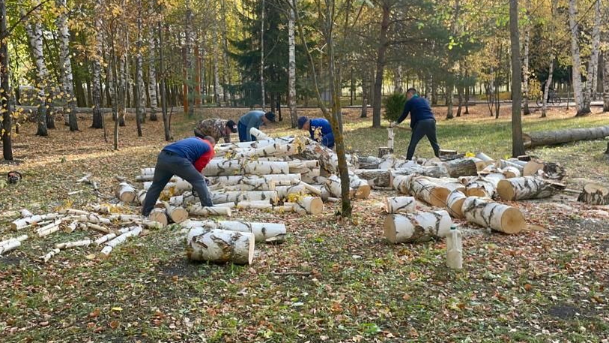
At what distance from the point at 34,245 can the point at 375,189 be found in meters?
6.01

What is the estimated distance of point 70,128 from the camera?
19.6m

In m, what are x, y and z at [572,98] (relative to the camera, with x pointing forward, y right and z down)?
(38.83, 19.79, -5.35)

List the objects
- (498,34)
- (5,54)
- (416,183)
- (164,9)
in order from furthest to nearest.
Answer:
(498,34) → (164,9) → (5,54) → (416,183)

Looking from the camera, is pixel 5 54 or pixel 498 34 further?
pixel 498 34

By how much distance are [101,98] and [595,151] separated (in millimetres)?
18021

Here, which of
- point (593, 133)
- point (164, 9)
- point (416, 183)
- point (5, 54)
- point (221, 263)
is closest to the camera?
point (221, 263)

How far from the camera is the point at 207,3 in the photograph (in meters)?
27.2

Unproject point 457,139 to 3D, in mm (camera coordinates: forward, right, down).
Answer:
(18433, 5369, -1126)

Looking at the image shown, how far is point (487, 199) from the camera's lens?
706 centimetres

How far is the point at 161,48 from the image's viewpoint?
17.5m

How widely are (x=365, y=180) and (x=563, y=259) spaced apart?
4.51 metres

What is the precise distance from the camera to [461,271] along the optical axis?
201 inches

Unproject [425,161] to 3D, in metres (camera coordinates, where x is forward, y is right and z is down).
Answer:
(11.23, 2.60, -0.21)

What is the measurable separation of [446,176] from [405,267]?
5068 millimetres

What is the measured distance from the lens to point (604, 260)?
5433 mm

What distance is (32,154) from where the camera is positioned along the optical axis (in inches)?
518

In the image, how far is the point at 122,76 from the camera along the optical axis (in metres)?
19.1

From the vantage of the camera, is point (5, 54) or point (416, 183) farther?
point (5, 54)

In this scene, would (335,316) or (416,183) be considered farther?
(416,183)

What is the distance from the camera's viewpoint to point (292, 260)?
220 inches

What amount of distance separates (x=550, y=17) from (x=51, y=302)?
29083 millimetres

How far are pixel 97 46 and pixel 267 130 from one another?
892cm
